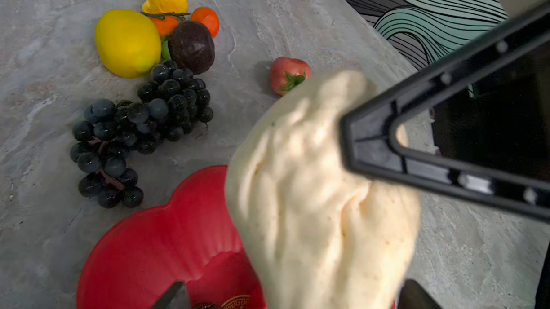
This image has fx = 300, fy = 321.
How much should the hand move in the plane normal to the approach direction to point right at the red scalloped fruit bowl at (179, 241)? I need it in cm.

Left by 9.9 centimeters, then down by 11.9 centimeters

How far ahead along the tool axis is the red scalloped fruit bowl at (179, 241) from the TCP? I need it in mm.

124 millimeters

